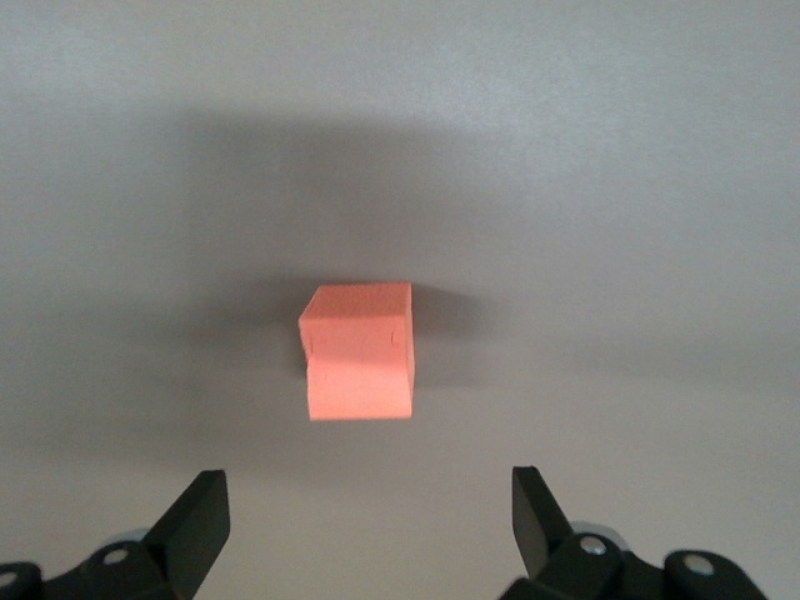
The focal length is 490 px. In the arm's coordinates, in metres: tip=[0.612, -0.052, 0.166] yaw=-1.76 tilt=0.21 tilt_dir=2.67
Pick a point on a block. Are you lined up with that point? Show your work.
Block: pixel (359, 351)
Going straight down, the gripper lands at: (393, 348)
Offset right in the image: about -0.019 m
Offset up in the image: about -0.003 m
Image right, in the arm's axes = (cos(yaw), sin(yaw)) = (cos(-1.76), sin(-1.76)) = (-0.188, -0.982)
Image up, in the arm's axes = (-sin(yaw), cos(yaw)) = (0.982, -0.188)
Move = offset right * image right + offset up * image up = -0.019 * (-0.188, -0.982) + (-0.003) * (0.982, -0.188) = (0.001, 0.019) m
Target = tip + move = (0.612, -0.052) + (0.001, 0.019) = (0.613, -0.033) m
Distance to move = sqrt(0.001^2 + 0.019^2) = 0.019 m
Lined up (within 0.02 m)? 0.019 < 0.02, so yes
